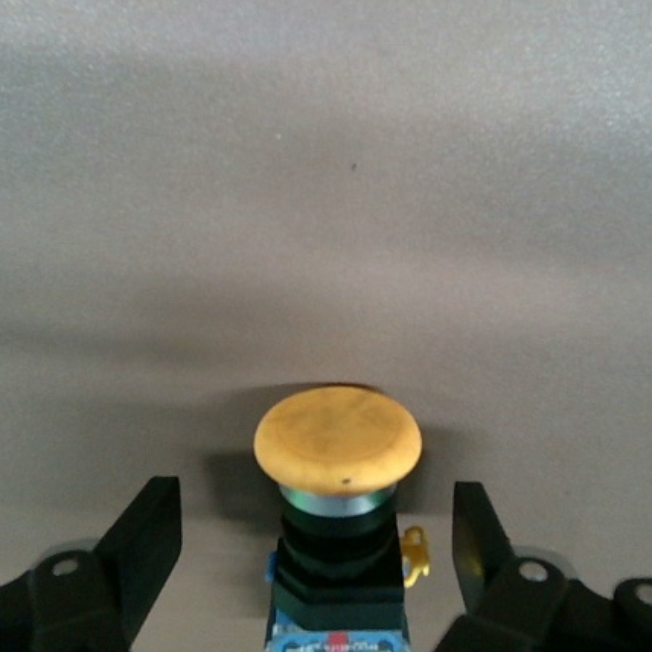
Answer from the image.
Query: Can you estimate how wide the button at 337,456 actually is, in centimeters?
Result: 3.9 cm.
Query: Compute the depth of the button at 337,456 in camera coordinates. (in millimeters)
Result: 130 mm.
